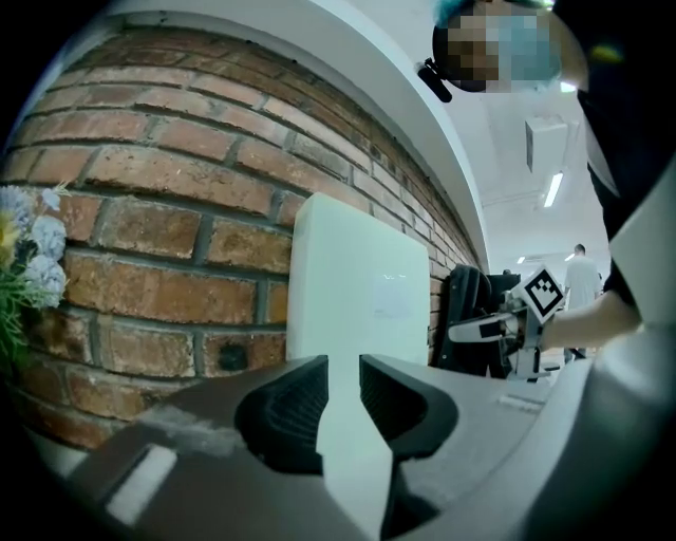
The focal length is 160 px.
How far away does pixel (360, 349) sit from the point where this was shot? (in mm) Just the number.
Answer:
156
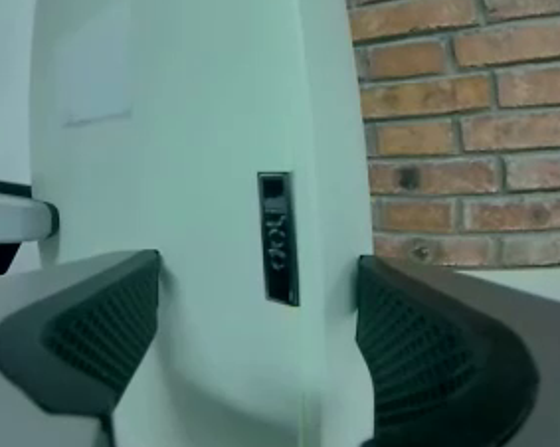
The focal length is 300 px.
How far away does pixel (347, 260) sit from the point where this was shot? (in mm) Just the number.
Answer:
92
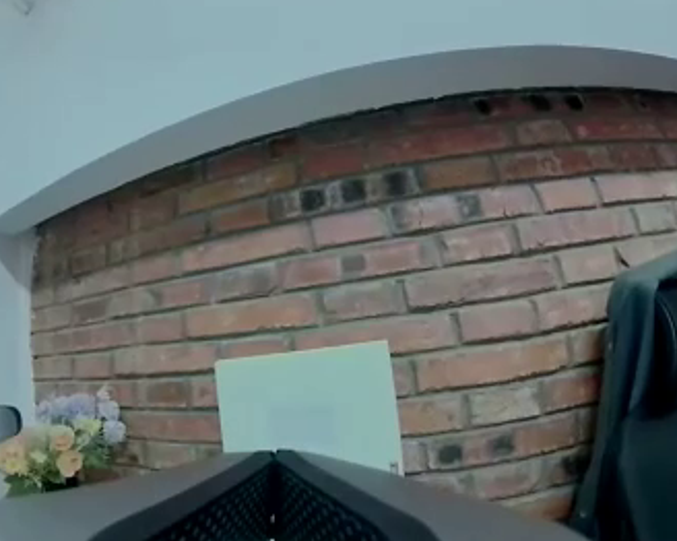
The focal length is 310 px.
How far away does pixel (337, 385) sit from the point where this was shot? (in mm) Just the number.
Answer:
373
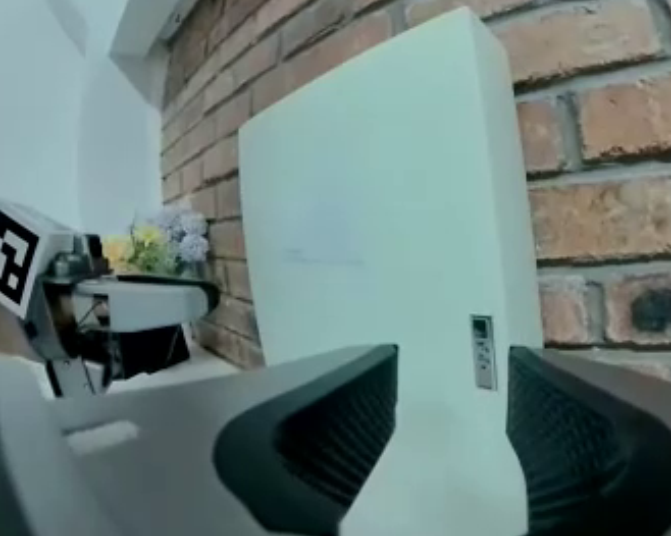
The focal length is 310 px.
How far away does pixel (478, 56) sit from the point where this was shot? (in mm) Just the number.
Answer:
107
